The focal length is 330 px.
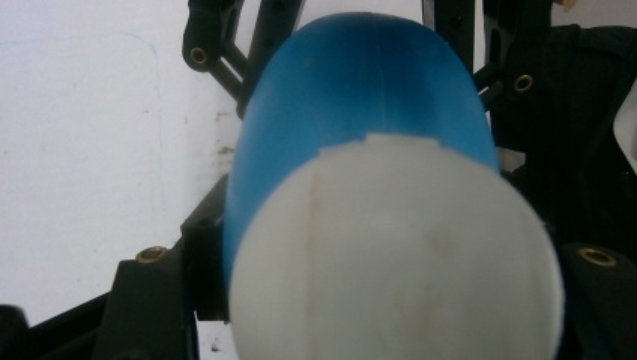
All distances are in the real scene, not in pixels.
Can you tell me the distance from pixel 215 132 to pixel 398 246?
27.2cm

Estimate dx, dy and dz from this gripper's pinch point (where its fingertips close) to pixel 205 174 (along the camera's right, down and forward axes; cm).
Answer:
(-11.4, -1.3, 18.5)

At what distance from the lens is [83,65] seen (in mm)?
305

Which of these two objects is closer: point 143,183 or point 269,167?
point 269,167

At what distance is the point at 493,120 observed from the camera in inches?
17.89

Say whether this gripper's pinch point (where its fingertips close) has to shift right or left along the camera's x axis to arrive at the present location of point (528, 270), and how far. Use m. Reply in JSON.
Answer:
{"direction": "right", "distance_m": 0.027}

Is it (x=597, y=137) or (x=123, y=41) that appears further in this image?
(x=597, y=137)

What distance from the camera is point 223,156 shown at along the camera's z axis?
298 mm

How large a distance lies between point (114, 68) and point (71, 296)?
0.715 ft

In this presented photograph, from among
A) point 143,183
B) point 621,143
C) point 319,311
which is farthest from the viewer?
point 621,143

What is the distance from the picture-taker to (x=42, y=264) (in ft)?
0.997

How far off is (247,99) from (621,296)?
4.02 inches

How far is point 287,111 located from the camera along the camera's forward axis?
0.069m

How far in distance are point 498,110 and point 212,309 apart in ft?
1.516

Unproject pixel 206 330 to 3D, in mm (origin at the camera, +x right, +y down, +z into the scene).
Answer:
(-102, 137, 295)

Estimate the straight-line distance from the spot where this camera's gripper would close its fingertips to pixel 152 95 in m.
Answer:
0.265

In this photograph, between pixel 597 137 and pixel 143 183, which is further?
pixel 597 137

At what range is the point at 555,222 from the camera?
409mm

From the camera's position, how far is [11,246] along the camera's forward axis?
30.6 cm

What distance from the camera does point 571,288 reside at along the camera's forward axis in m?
0.065

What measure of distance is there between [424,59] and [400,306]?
2.11 inches

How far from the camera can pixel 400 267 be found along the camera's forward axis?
0.180 feet

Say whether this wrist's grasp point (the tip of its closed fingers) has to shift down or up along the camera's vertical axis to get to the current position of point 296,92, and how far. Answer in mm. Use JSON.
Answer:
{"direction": "up", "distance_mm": 26}

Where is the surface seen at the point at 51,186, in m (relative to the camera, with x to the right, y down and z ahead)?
(-0.252, 0.006, 0.305)

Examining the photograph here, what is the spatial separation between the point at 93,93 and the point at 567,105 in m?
0.517

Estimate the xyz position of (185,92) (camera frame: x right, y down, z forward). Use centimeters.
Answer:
(-12.4, -8.2, 30.1)

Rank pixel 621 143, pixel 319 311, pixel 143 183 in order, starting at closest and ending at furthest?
pixel 319 311 → pixel 143 183 → pixel 621 143
